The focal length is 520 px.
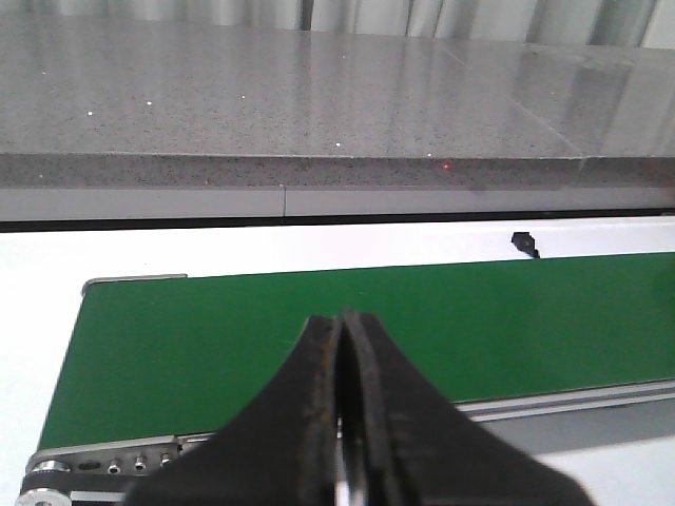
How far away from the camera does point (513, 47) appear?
1.156 metres

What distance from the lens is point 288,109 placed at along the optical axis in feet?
2.331

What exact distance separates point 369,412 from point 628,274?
48.7cm

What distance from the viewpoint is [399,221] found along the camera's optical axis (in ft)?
2.197

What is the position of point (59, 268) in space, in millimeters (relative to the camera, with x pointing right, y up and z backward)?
(-285, -40, -533)

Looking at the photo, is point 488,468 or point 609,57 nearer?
point 488,468

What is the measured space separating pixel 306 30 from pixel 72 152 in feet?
2.346

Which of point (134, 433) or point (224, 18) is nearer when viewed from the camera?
point (134, 433)

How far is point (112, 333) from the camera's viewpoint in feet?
1.228

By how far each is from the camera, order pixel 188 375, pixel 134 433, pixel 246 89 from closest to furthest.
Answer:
1. pixel 134 433
2. pixel 188 375
3. pixel 246 89

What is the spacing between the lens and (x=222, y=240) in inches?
23.63

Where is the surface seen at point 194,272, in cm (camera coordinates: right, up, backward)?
(-15.2, -4.6, -54.9)

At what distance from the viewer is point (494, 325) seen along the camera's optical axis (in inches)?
16.28

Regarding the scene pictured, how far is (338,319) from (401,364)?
3.0 centimetres

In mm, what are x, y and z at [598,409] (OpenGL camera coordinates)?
(208, -144, -417)

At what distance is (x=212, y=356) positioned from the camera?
1.194 ft

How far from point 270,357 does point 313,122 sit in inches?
15.22

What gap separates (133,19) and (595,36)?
1055 mm

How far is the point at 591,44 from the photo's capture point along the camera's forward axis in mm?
1263

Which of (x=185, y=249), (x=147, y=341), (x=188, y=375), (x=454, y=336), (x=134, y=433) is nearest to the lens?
(x=134, y=433)

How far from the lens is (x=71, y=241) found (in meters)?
0.573

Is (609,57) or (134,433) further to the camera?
(609,57)

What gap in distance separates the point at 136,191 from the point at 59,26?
595 mm
